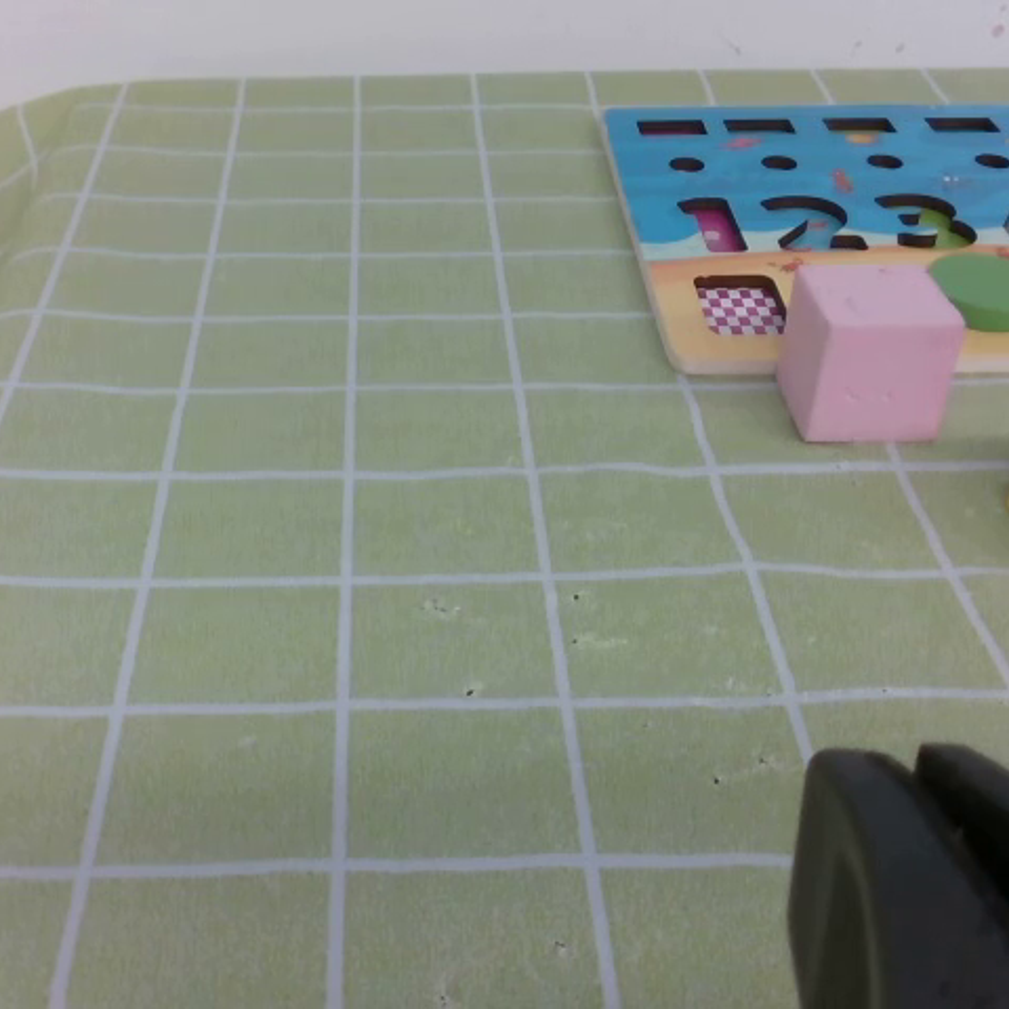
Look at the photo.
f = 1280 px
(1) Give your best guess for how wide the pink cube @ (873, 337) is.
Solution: Roughly 4.6 cm.
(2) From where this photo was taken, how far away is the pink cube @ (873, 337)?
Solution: Roughly 32.9 cm.
